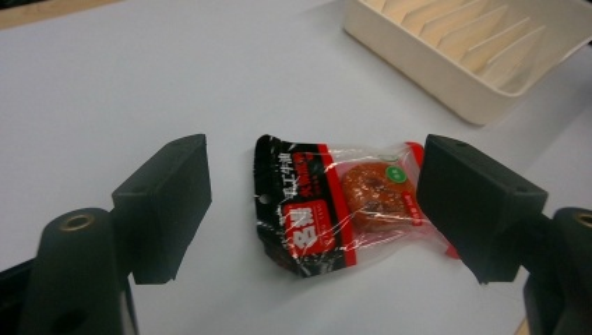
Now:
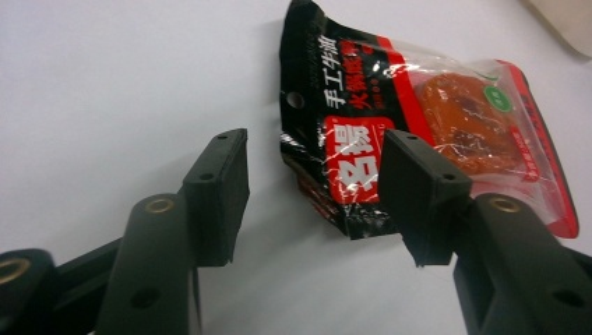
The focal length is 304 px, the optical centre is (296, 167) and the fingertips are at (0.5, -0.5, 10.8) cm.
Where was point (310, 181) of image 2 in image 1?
[275, 248]
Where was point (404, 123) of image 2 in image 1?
[331, 202]
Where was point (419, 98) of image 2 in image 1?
[342, 184]
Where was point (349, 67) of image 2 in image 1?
[299, 170]
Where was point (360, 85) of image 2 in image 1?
[306, 181]
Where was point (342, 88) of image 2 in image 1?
[295, 185]
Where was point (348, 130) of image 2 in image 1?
[299, 211]
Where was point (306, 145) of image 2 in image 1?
[272, 225]
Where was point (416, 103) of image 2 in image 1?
[340, 188]
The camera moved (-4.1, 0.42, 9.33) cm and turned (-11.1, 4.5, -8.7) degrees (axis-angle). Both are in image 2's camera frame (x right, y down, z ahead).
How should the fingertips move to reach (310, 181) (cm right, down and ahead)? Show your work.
In image 1: (275, 248)
Lens distortion: small
Without the rotation = (275, 248) rotated by (11.1, -4.5, 8.7) degrees = (244, 182)
Parallax in x = 244 - 310 = -66 px
Pixels from centre = 244 - 296 = -52 px
Depth = (focal length * move right - pixels from centre * move ahead) / parallax = (304 * (-4.1) - (-52) * 9.33) / (-66) = (-1246.4 - (-485.16)) / (-66) = -761.24 / (-66) = 11.5 cm
Right of the camera = (x - centre x) * depth / focal length = (310 - 296) * 11.5 / 304 = 0.5 cm
Down from the camera = (y - centre y) * depth / focal length = (181 - 167) * 11.5 / 304 = 0.5 cm
From the fingertips = (right, down, depth) - fingertips = (0.5, 0.5, 11.5) - (0.5, -0.5, 10.8) = (0.0, 1.0, 0.7) cm
Between the fingers? maybe
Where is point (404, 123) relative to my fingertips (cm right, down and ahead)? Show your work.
In image 1: (331, 202)
Lens distortion: small
Without the rotation = (331, 202) rotated by (11.1, -4.5, 8.7) degrees = (306, 146)
Parallax in x = 306 - 404 = -98 px
Pixels from centre = 306 - 296 = 10 px
Depth = (focal length * move right - pixels from centre * move ahead) / parallax = (304 * (-4.1) - 10 * 9.33) / (-98) = (-1246.4 - 93.3) / (-98) = -1339.7 / (-98) = 13.7 cm
Right of the camera = (x - centre x) * depth / focal length = (404 - 296) * 13.7 / 304 = 4.9 cm
Down from the camera = (y - centre y) * depth / focal length = (123 - 167) * 13.7 / 304 = -2.0 cm
From the fingertips = (right, down, depth) - fingertips = (4.9, -2.0, 13.7) - (0.5, -0.5, 10.8) = (4.4, -1.5, 2.9) cm
Between the fingers? no
